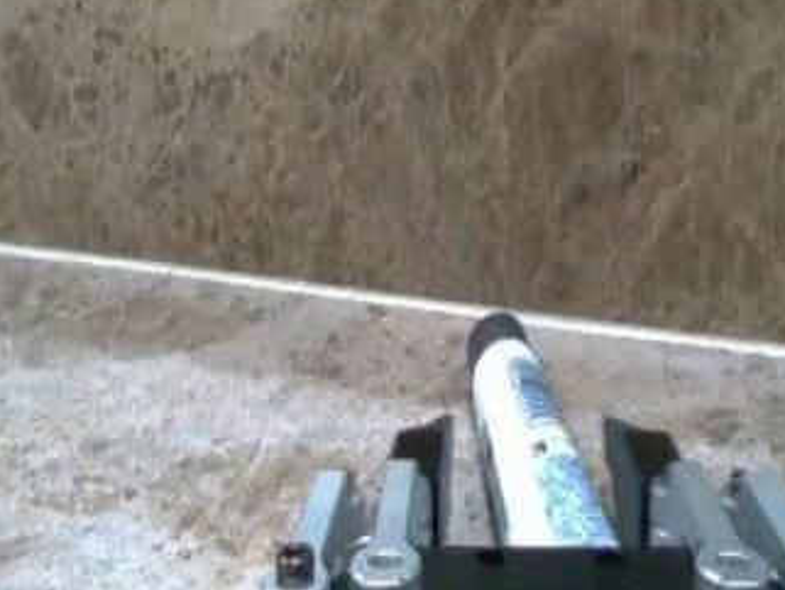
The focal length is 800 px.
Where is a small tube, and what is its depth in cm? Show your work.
Position in the image: (524, 441)
Opposite edges: (483, 459), (566, 424)
Span in pixels = sqrt((566 - 483)^2 + (459 - 424)^2) = 90 px
Actual span ≈ 2.3 cm
Distance = focal length * actual span / span in pixels = 800 * 2.3 / 90 = 20.4 cm
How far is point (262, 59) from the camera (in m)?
0.29
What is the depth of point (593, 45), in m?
0.27
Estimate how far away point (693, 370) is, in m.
0.28
